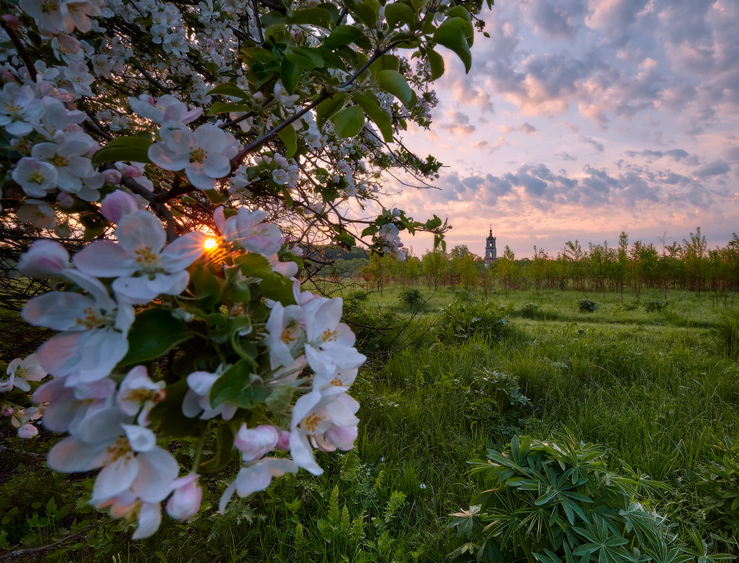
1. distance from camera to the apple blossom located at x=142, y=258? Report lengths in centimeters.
15.4
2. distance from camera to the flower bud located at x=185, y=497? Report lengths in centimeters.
14.3
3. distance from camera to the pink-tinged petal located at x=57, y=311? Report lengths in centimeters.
15.1
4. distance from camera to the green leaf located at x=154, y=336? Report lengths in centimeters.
14.6
